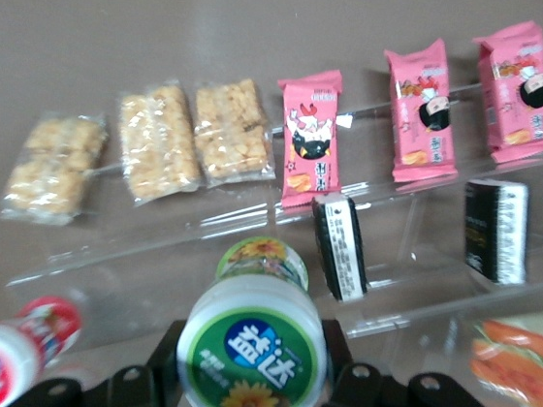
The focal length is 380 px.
the spot at (107,174)/the green gum at (252,354) closer to camera: green gum at (252,354)
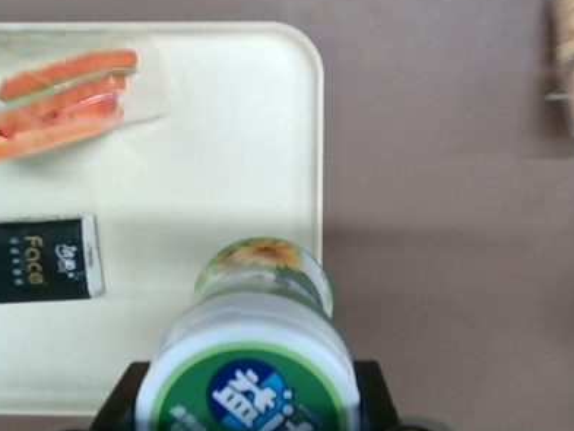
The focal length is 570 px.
the green gum at (247,421)/the spot at (143,8) closer to camera: green gum at (247,421)
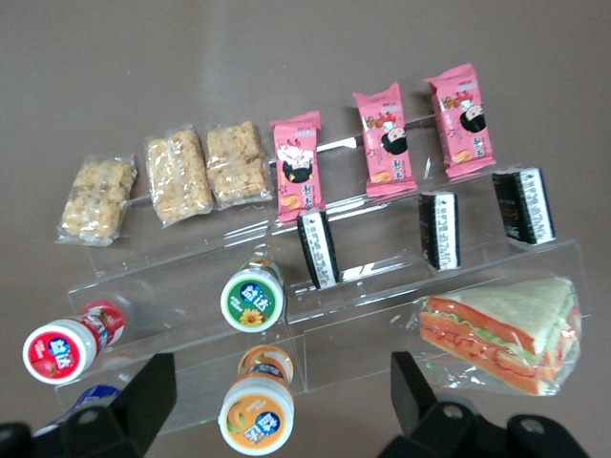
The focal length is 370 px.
the spot at (236,387)/the spot at (321,107) closer to camera: spot at (236,387)
